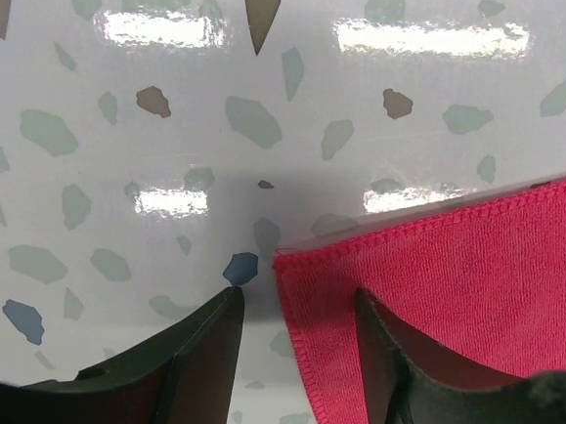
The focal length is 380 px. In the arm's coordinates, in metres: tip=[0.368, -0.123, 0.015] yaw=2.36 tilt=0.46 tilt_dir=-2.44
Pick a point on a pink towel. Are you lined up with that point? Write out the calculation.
Pink towel: pixel (513, 279)
Going straight down, the gripper lands at: (298, 292)
Error right in the image ≈ 0.088 m
Error up in the image ≈ 0.002 m
Image right, in the arm's axes = (cos(yaw), sin(yaw)) = (cos(2.36), sin(2.36)) = (-0.710, 0.704)
Image up, in the arm's axes = (-sin(yaw), cos(yaw)) = (-0.704, -0.710)
Move = error right · image right + error up · image up = 0.088 · (-0.710, 0.704) + 0.002 · (-0.704, -0.710) = (-0.064, 0.061) m
New position = tip + move = (0.368, -0.123) + (-0.064, 0.061) = (0.304, -0.062) m
Length of the move = √((-0.064)² + 0.061²) = 0.088 m
Lined up (within 0.02 m)? 0.088 ≥ 0.02, so no
